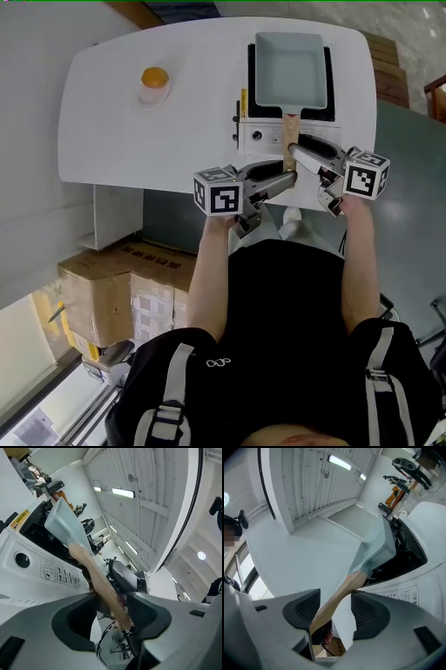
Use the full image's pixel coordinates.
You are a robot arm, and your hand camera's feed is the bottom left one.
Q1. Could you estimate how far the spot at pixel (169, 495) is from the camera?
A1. 1.03 m.

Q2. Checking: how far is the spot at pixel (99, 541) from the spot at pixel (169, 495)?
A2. 3.32 m.

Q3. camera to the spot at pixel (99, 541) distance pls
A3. 3.79 m.

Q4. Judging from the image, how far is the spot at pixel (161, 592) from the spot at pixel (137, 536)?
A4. 3.85 m.

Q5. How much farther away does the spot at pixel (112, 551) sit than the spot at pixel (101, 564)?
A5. 1.32 m.

